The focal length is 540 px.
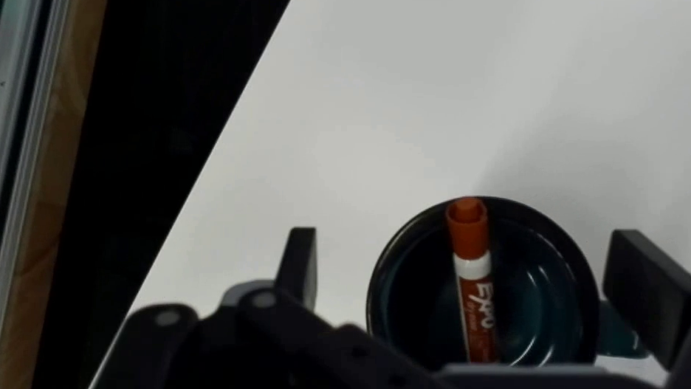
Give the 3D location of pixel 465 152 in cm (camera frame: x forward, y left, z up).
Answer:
(34.5, -7.7, 2.7)

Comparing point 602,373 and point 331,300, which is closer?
point 602,373

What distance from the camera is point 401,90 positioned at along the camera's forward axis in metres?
0.36

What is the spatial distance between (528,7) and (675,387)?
32.1cm

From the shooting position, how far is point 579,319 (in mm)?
235

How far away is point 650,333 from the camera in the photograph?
134 mm

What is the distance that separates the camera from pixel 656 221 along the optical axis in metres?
0.32

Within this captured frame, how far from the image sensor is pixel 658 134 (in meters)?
0.33

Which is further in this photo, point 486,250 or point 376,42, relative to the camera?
point 376,42

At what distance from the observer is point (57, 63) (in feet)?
1.20

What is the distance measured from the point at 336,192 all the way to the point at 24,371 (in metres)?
0.23

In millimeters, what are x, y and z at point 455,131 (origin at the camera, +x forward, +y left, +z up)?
(349, -71, 41)

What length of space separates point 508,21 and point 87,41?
0.962ft

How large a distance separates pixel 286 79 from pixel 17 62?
16.5 cm

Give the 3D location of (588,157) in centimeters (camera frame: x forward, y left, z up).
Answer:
(33.1, -15.0, 2.3)

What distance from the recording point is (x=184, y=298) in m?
0.36

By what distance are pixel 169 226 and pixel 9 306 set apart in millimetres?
115

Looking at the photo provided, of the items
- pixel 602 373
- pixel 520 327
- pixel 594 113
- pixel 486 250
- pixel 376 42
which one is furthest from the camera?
pixel 376 42

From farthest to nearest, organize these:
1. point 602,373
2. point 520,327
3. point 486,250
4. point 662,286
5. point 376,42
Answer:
point 376,42 → point 520,327 → point 486,250 → point 662,286 → point 602,373

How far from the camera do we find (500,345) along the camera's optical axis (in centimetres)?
29.9

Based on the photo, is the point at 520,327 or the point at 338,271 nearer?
the point at 520,327

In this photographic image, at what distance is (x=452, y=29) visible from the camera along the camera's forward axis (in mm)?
361

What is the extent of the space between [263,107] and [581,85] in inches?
8.27
